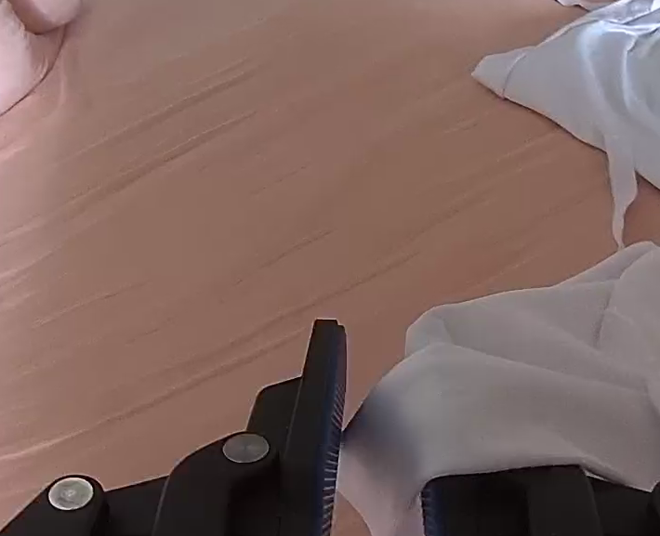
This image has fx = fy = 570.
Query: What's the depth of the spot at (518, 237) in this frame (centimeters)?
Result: Around 31.2 centimeters.
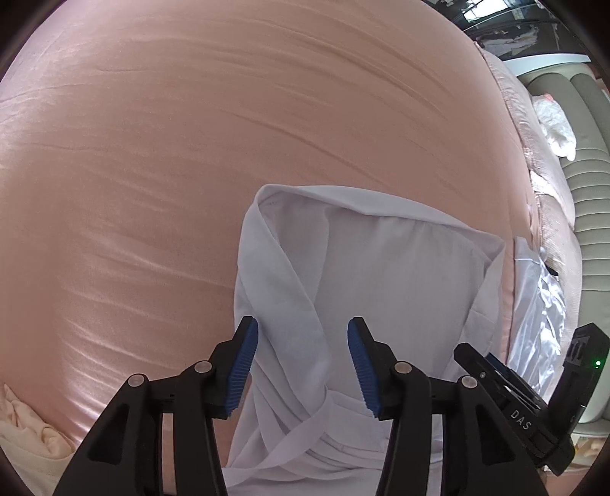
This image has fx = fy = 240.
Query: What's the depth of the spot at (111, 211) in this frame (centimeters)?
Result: Around 9.1 centimeters.
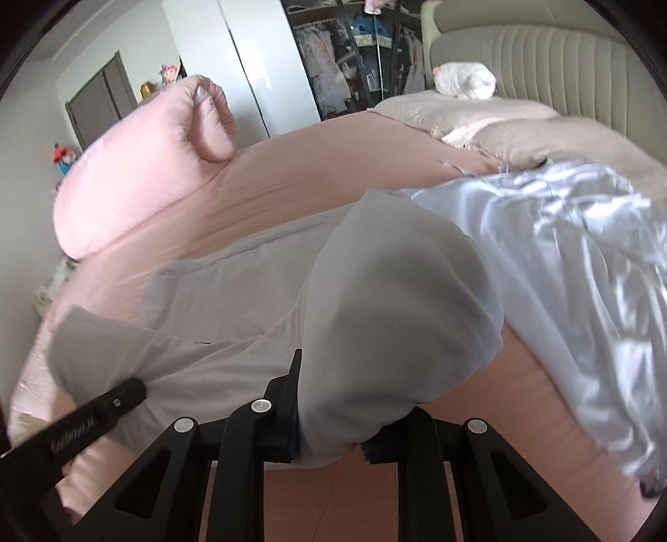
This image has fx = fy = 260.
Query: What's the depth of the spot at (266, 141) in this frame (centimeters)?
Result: Around 90.7 centimeters.
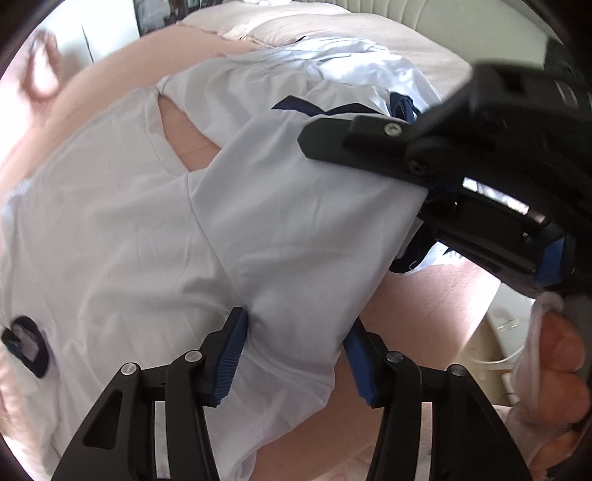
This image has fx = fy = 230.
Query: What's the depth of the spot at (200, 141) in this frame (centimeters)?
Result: Around 15.4 centimeters.
